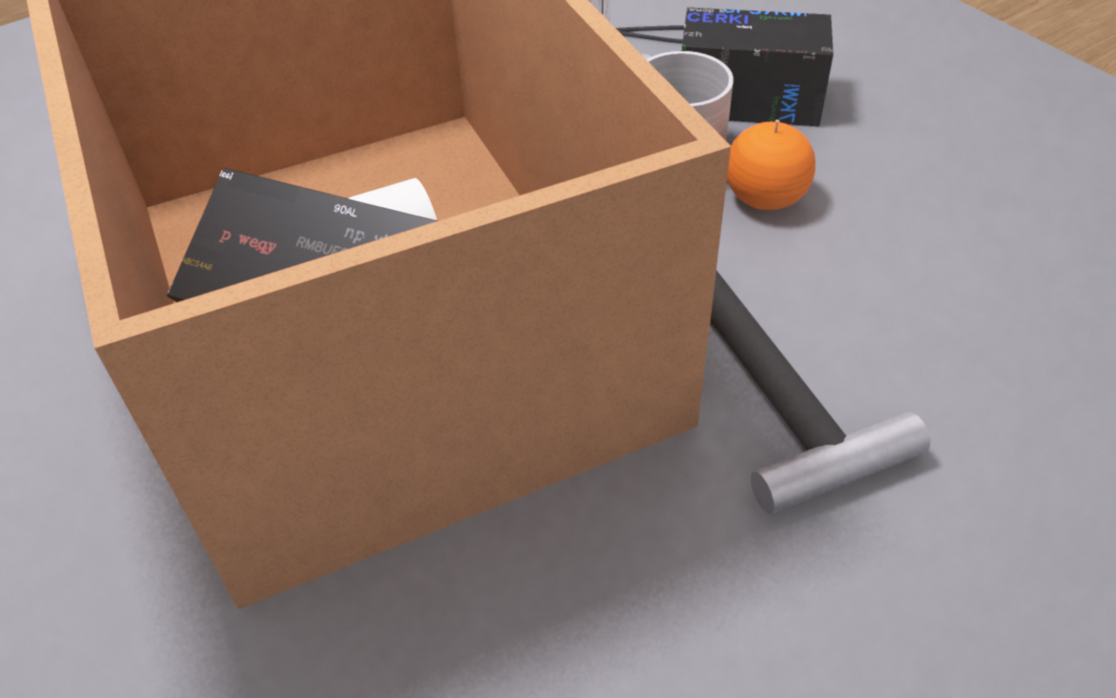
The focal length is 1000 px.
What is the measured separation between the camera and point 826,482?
1.944 ft

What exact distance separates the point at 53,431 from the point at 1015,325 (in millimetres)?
658

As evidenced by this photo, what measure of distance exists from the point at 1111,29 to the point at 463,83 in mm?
2443

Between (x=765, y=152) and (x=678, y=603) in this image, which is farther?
(x=765, y=152)

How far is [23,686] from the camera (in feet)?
1.77

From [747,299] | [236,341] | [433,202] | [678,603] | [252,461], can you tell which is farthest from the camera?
[433,202]

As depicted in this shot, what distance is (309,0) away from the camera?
75.2cm

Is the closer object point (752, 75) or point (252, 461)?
point (252, 461)

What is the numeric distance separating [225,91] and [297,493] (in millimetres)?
391

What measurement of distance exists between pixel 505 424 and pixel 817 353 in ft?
0.81

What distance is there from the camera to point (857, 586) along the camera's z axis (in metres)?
0.57

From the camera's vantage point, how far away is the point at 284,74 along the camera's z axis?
0.78 metres

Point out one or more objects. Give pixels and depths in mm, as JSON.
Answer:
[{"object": "hammer", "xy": [807, 419], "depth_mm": 618}]

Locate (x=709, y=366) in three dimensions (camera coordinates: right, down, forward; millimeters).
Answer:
(103, 12, 681)

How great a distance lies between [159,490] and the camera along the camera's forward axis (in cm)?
62.5

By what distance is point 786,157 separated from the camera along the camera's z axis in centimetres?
74.3

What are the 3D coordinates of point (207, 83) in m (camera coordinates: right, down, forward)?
(-0.267, -0.203, 0.762)

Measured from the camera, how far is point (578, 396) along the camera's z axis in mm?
569
